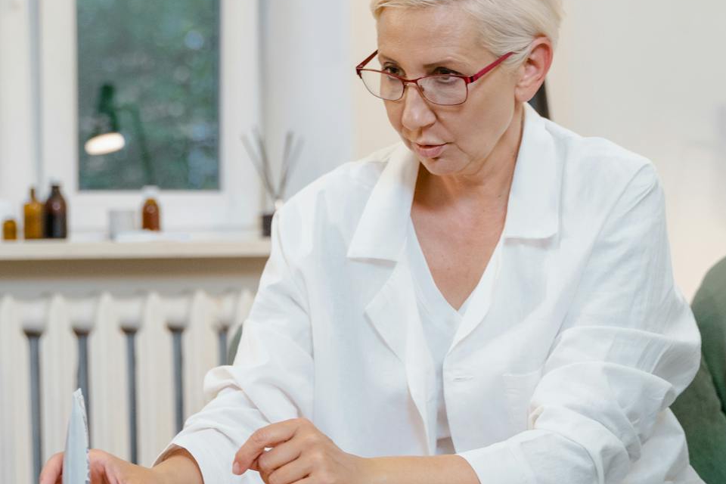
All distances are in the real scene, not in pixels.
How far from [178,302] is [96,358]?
0.23m

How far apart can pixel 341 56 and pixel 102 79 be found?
59 cm

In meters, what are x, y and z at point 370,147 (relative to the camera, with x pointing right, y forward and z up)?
(0.02, 3.15, 0.22)

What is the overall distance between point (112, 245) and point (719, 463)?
5.23ft

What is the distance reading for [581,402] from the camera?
4.80 feet

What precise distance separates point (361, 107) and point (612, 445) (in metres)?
1.84

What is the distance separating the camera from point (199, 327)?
3166mm

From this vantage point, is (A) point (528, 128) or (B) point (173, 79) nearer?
(A) point (528, 128)

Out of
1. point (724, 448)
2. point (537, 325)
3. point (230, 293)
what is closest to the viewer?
point (537, 325)

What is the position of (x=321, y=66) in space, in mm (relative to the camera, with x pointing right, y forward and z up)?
(-103, 3370, 427)

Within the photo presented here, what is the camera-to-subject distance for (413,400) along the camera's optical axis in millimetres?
1590

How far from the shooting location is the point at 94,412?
122 inches

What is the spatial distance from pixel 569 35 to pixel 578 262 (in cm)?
137

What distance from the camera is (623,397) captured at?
150 cm

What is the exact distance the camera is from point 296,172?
344 cm

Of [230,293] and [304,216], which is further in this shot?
[230,293]

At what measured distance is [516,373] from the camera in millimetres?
1564

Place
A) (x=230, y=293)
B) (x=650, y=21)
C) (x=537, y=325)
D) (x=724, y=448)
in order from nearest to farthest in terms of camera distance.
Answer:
(x=537, y=325), (x=724, y=448), (x=650, y=21), (x=230, y=293)

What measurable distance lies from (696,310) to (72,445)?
124 cm

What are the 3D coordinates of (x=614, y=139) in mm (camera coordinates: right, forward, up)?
(492, 2735, 200)

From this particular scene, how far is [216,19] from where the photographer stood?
3.50m

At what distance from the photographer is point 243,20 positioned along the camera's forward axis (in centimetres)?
346
